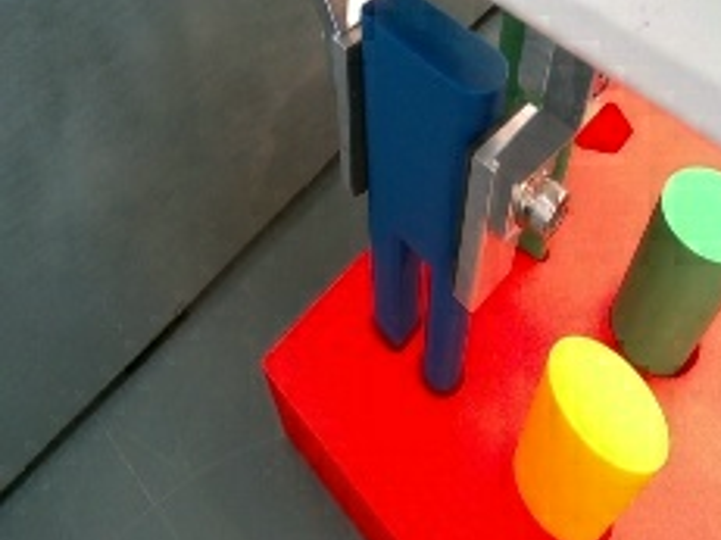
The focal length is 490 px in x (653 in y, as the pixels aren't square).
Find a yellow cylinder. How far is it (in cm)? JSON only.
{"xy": [594, 432], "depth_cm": 12.4}
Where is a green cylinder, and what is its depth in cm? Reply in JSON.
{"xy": [706, 229], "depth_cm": 15.3}
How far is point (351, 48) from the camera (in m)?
0.129
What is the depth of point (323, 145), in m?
0.303
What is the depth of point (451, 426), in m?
0.181
